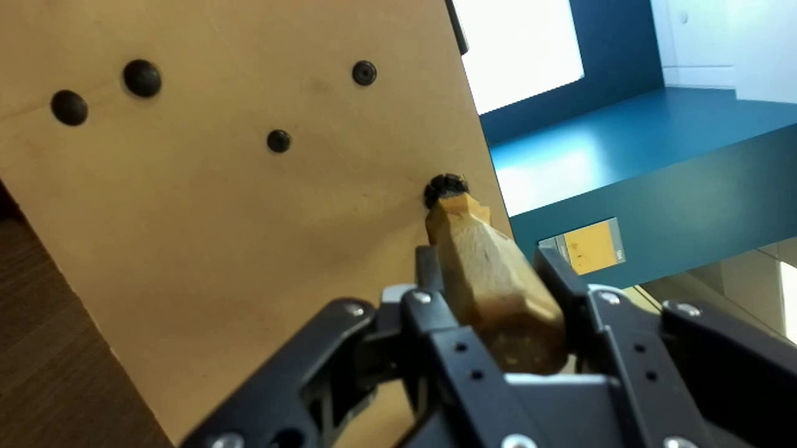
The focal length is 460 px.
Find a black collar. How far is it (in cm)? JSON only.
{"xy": [439, 188], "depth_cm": 28.8}
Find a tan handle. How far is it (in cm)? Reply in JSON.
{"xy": [500, 286], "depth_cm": 13.4}
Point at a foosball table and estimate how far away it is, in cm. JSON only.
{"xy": [249, 249], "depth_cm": 31.1}
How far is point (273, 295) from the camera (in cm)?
32.3
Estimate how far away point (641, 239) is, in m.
2.330
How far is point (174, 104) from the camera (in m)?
0.279
